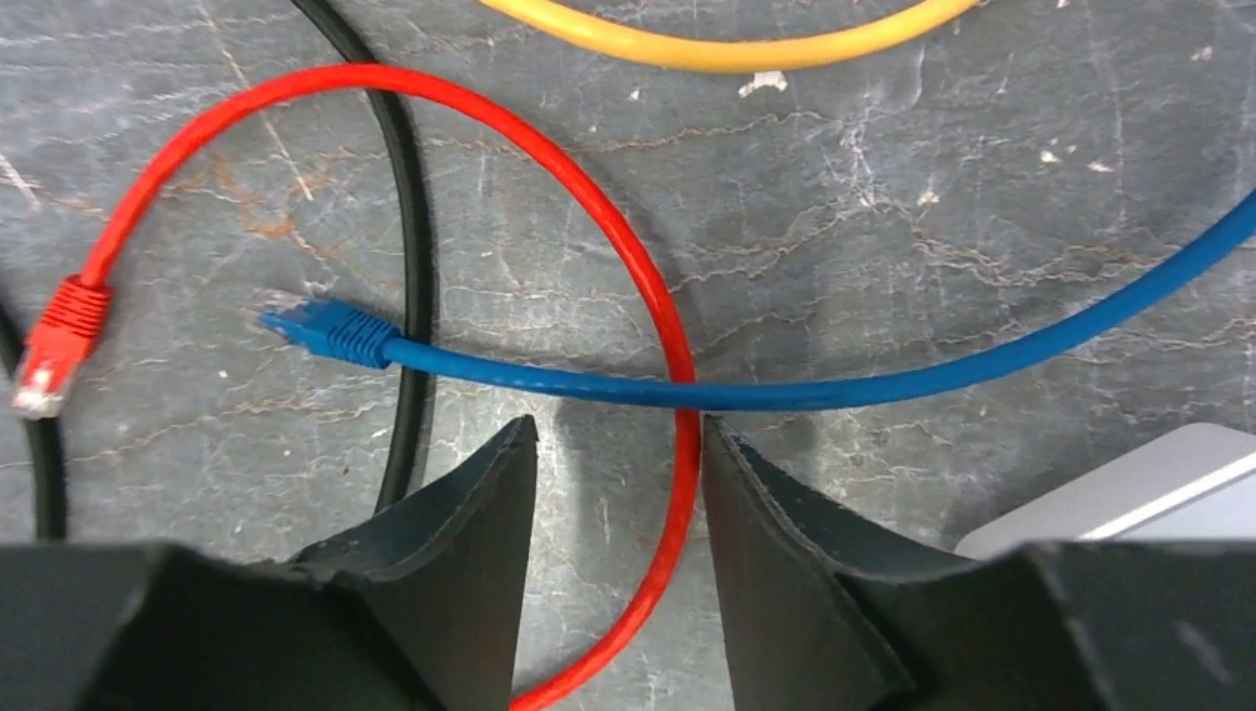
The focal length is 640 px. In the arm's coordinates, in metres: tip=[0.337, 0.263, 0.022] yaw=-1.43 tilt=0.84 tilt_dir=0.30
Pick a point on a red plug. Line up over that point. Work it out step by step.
Red plug: pixel (59, 341)
Spot straight below the gripper: (629, 422)
Offset right in the picture ≈ -0.160 m
Offset up in the picture ≈ 0.020 m
Picture right, in the arm's axes = (cos(yaw), sin(yaw)) = (cos(-1.43), sin(-1.43)) = (0.140, -0.990)
Picture up, in the arm's axes = (-sin(yaw), cos(yaw)) = (0.990, 0.140)
Move = offset right × picture right + offset up × picture up = -0.160 × (0.140, -0.990) + 0.020 × (0.990, 0.140) = (-0.003, 0.161) m
Target = tip + move = (0.337, 0.263) + (-0.003, 0.161) = (0.334, 0.424) m
Length of the move = √((-0.003)² + 0.161²) = 0.161 m
Already lined up (within 0.02 m)? 0.161 ≥ 0.02, so no
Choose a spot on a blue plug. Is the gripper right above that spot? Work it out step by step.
Blue plug: pixel (333, 329)
Spot straight below the gripper: (629, 422)
Offset right in the picture ≈ -0.073 m
Offset up in the picture ≈ 0.024 m
Picture right, in the arm's axes = (cos(yaw), sin(yaw)) = (cos(-1.43), sin(-1.43)) = (0.140, -0.990)
Picture up, in the arm's axes = (-sin(yaw), cos(yaw)) = (0.990, 0.140)
Move = offset right × picture right + offset up × picture up = -0.073 × (0.140, -0.990) + 0.024 × (0.990, 0.140) = (0.014, 0.076) m
Target = tip + move = (0.337, 0.263) + (0.014, 0.076) = (0.351, 0.339) m
Length of the move = √(0.014² + 0.076²) = 0.077 m
Lined up (within 0.02 m)? 0.077 ≥ 0.02, so no
